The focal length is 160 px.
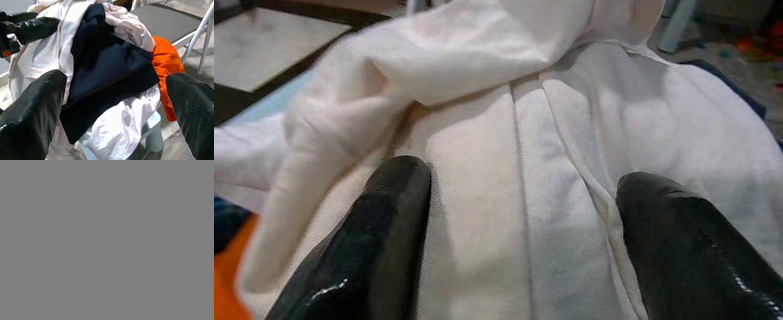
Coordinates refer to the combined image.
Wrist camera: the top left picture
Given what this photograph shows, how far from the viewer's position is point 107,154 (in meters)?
0.231

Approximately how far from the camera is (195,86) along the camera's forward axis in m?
0.072

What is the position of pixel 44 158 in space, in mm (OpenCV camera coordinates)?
(-29, 36, 73)

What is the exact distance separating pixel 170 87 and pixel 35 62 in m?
0.211

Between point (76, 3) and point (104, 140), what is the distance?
0.234m

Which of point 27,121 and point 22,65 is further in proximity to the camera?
point 22,65

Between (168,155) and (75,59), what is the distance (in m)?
0.727

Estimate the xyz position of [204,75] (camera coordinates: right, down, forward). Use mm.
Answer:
(641, -30, 999)

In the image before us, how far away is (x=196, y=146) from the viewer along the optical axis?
0.070 m

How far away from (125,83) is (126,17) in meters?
0.130

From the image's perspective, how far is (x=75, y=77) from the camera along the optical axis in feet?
0.798

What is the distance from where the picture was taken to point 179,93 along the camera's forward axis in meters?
0.084

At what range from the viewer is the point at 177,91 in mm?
86

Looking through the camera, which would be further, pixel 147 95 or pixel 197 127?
pixel 147 95

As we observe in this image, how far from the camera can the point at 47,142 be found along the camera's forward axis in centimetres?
7.6

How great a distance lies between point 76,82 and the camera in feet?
0.787

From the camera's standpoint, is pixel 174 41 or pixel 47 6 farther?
pixel 174 41
